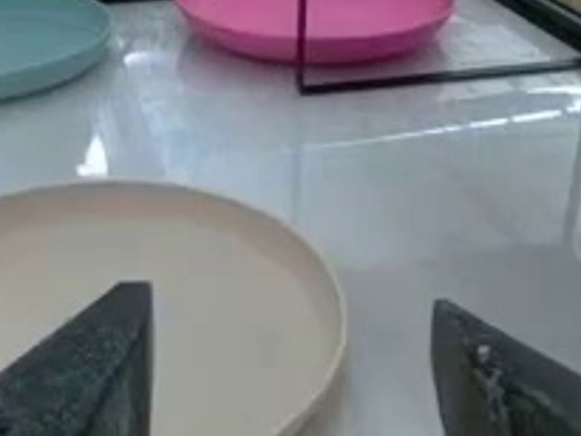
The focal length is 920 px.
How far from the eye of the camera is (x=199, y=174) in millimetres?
458

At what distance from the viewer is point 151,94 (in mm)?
537

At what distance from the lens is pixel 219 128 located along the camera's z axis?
502 millimetres

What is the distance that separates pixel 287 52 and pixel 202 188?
0.151 metres

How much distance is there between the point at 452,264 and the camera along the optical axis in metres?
0.397

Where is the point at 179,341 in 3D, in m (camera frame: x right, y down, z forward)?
(-0.042, 0.046, 0.346)

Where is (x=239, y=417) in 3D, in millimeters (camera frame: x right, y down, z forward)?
(-18, 67, 313)

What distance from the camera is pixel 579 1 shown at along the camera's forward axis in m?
0.285

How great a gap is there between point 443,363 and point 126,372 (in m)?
0.038

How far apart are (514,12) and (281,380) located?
0.426 metres

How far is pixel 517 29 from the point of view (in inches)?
25.15

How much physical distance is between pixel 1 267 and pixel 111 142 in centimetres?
12.1

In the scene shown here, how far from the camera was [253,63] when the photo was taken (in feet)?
1.911

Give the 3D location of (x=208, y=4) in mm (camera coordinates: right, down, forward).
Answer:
(-59, -151, 638)

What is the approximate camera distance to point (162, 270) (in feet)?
1.255

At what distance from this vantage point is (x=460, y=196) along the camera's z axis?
1.465 ft

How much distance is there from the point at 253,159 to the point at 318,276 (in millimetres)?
118
